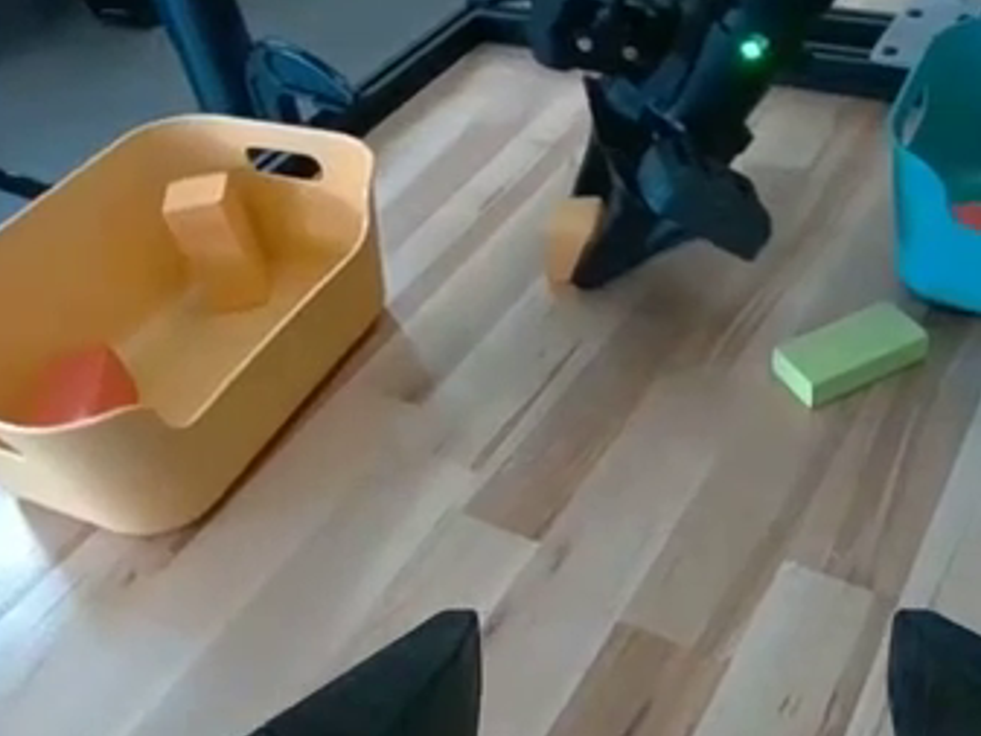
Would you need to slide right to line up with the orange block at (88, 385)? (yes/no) no
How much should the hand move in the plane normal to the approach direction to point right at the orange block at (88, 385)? left 9.4 inches and down 1.6 inches
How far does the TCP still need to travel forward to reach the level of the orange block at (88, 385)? 12.0 inches
